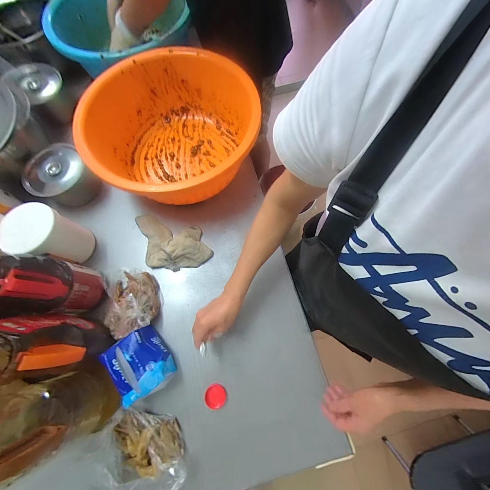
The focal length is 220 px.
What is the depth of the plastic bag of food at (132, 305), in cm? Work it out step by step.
Edges: (123, 270), (123, 337)
Physical size ~ 15.6 cm
Size in the image = 337 - 270 = 67 px
Depth = focal length * physical size / size in the image = 220 * 15.6 / 67 = 51.2 cm
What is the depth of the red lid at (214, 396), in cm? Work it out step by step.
Edges: (215, 383), (215, 410)
Physical size ~ 5.7 cm
Size in the image = 410 - 383 = 27 px
Depth = focal length * physical size / size in the image = 220 * 5.7 / 27 = 46.4 cm
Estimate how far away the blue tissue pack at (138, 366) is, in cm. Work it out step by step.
Edges: (112, 380), (169, 349)
Physical size ~ 13.7 cm
Size in the image = sqrt((169 - 112)**2 + (380 - 349)**2) = 65 px
Depth = focal length * physical size / size in the image = 220 * 13.7 / 65 = 46.4 cm
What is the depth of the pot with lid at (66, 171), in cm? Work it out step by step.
Edges: (38, 152), (82, 206)
Physical size ~ 19.2 cm
Size in the image = sqrt((82 - 38)**2 + (206 - 152)**2) = 70 px
Depth = focal length * physical size / size in the image = 220 * 19.2 / 70 = 60.3 cm
